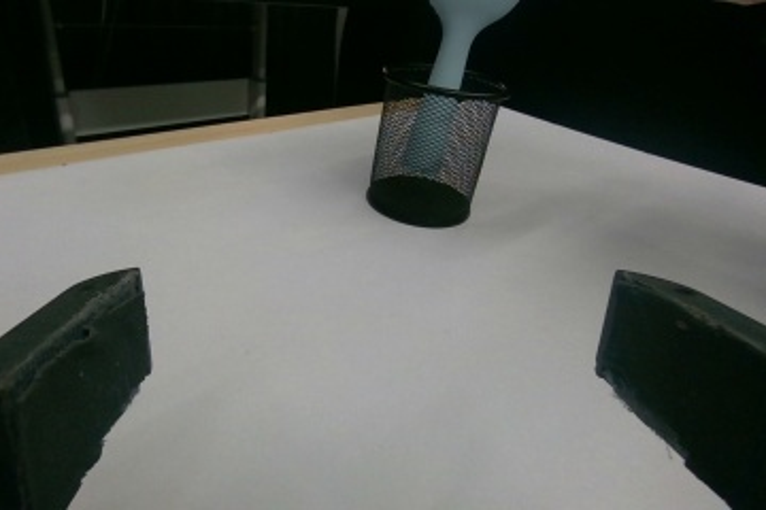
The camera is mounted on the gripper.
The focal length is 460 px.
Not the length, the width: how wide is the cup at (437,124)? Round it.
3 in
